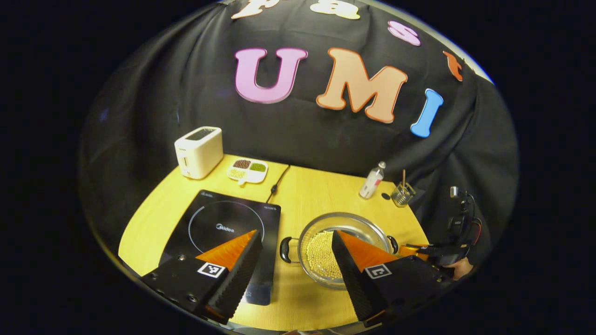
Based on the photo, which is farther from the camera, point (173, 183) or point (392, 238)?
point (173, 183)

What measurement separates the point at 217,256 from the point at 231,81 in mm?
662

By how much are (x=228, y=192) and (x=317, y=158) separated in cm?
42.0

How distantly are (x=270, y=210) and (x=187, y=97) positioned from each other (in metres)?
0.713

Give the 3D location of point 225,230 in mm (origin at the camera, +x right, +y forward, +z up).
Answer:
(-171, 291, -161)

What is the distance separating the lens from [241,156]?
699mm

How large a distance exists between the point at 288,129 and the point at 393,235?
0.639 metres

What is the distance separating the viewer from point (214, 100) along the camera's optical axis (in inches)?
20.47

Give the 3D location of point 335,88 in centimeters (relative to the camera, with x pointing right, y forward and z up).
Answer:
(13.8, 46.5, 34.0)

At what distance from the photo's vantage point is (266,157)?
0.700 m

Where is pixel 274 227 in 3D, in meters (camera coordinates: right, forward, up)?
(-0.062, 0.349, -0.169)

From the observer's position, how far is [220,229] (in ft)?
0.944

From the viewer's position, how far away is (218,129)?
0.561 meters

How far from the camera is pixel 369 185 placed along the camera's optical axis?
1.797 feet

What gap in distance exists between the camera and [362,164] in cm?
68.6

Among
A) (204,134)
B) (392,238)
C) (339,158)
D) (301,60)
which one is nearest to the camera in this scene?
(392,238)

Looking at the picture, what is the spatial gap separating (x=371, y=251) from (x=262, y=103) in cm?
61.1

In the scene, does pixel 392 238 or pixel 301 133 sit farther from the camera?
pixel 301 133

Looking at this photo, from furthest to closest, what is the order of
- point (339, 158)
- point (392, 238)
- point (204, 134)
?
point (339, 158)
point (204, 134)
point (392, 238)

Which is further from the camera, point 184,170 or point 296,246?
point 184,170

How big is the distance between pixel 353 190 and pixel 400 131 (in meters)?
0.380

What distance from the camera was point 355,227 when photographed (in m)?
0.377

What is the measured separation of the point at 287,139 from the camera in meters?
0.629
